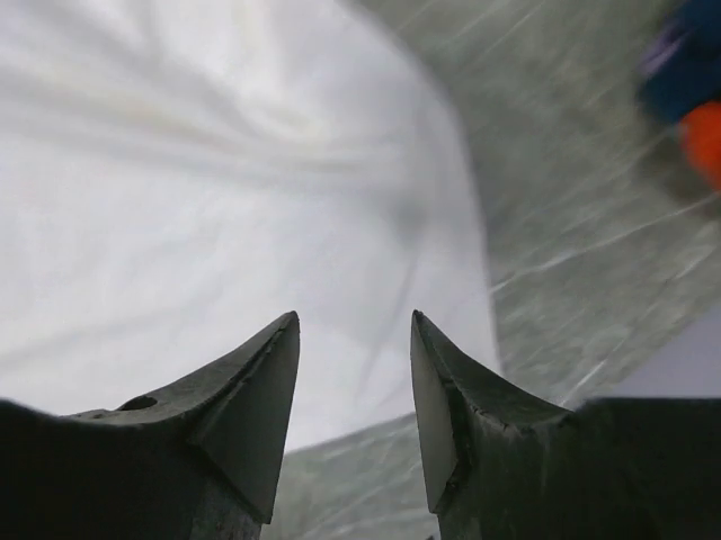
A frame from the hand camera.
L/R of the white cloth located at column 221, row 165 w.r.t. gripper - left
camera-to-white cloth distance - 18.9 centimetres
